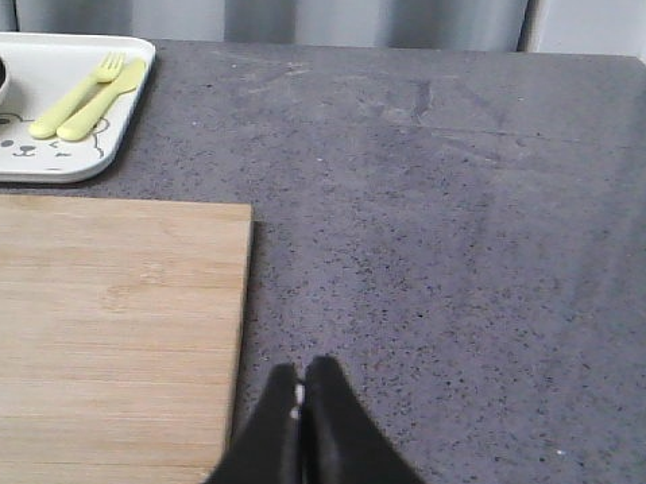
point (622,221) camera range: 47.3cm
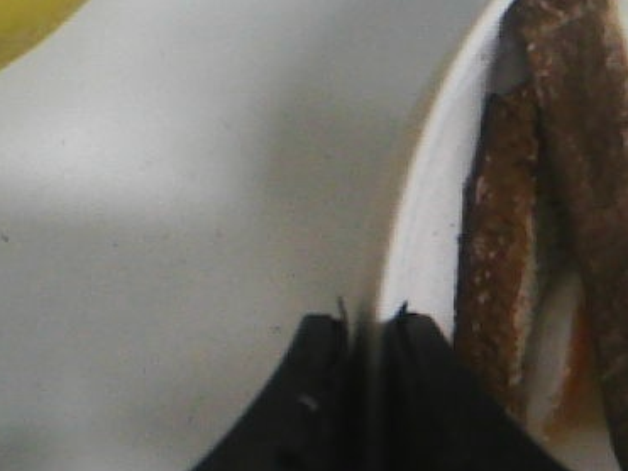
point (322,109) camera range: 23.3cm
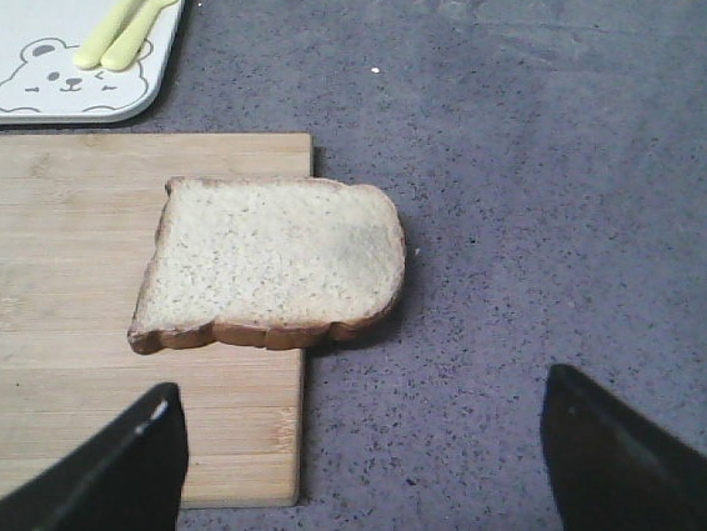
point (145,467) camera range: 9.3cm
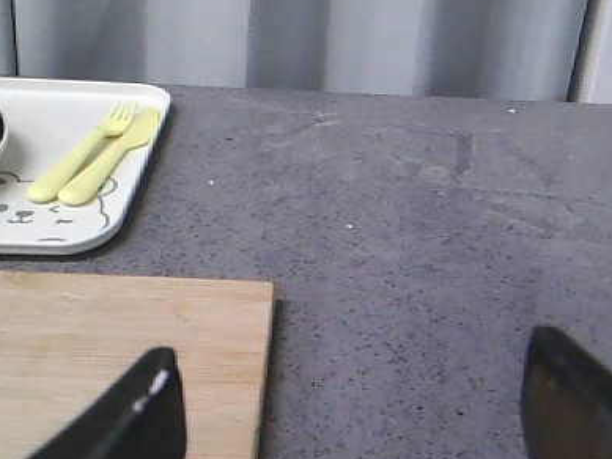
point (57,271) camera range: 49.3cm
